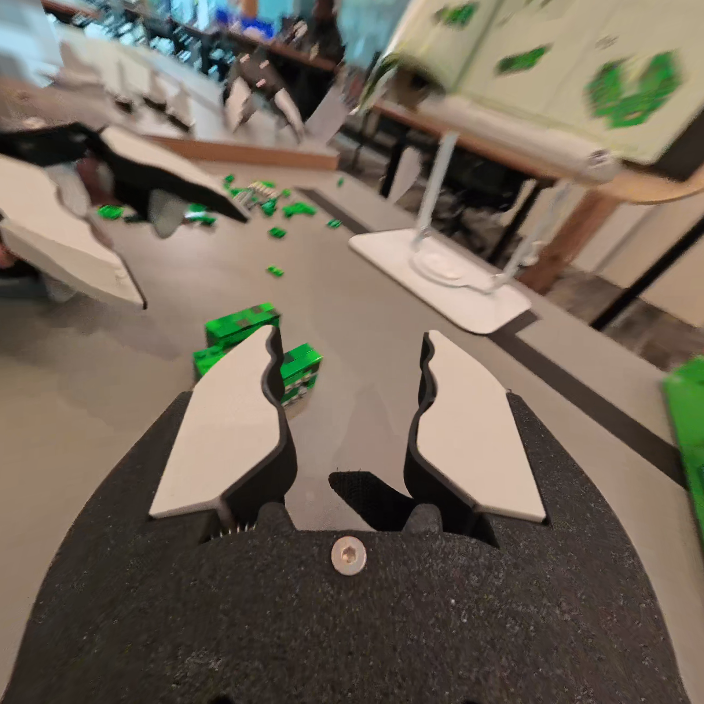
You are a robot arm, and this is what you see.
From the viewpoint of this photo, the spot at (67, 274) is 5.0 inches away.
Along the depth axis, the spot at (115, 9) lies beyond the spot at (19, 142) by 149.5 inches.
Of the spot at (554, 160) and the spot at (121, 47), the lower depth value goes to the spot at (554, 160).
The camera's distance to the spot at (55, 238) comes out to 4.9 inches.
